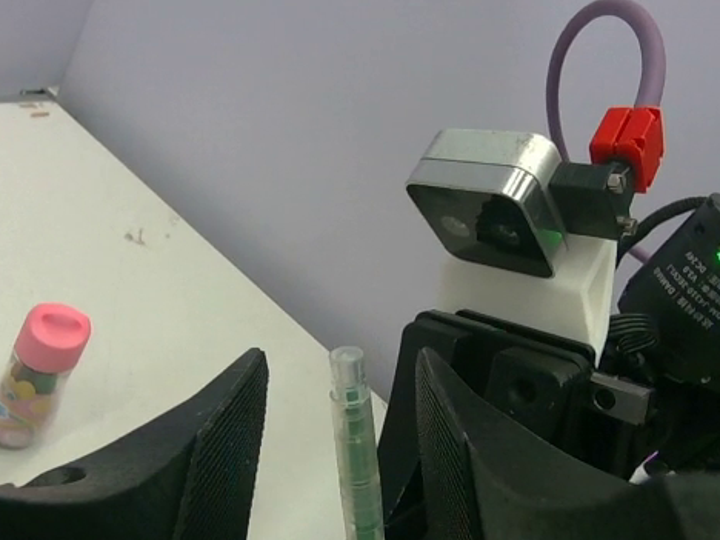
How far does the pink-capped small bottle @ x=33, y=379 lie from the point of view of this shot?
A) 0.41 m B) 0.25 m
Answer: A
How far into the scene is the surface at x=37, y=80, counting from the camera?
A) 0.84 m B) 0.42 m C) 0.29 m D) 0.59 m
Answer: A
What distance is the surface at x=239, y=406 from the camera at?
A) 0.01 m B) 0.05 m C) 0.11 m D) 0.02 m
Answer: C
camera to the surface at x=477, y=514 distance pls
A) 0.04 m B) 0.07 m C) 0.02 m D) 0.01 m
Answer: B
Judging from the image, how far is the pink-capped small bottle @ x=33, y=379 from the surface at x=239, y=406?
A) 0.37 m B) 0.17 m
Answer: A
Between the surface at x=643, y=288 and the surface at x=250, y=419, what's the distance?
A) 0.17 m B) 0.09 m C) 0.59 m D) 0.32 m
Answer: A
